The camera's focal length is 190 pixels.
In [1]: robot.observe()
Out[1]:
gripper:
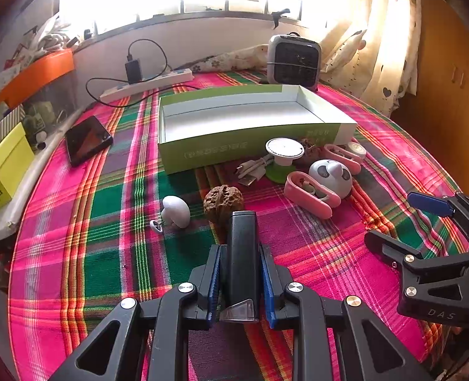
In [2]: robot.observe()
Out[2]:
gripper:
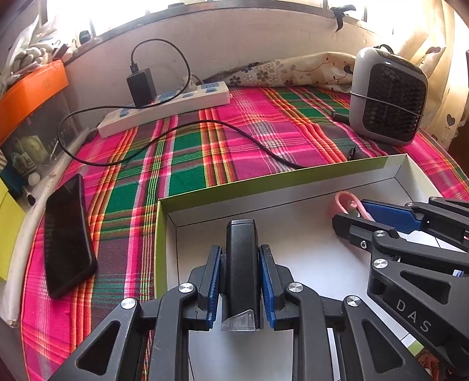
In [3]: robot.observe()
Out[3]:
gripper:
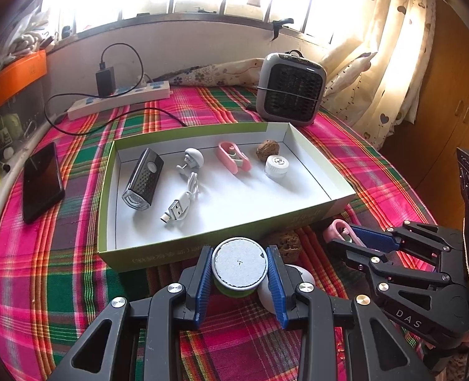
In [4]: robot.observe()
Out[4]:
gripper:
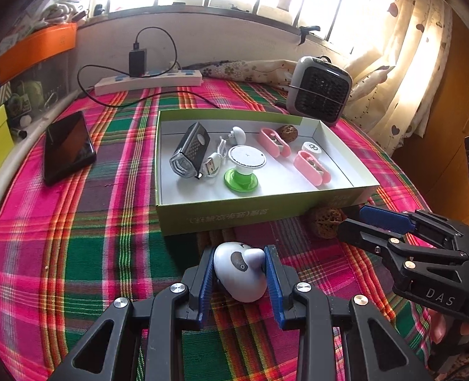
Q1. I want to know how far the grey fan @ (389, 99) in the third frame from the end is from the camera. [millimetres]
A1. 176

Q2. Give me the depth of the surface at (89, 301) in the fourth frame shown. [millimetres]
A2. 87

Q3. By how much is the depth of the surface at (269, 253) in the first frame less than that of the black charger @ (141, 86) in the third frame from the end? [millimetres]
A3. 190

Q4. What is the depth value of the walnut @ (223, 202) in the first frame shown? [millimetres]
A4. 142

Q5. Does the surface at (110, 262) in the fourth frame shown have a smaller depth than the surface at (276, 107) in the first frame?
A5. yes

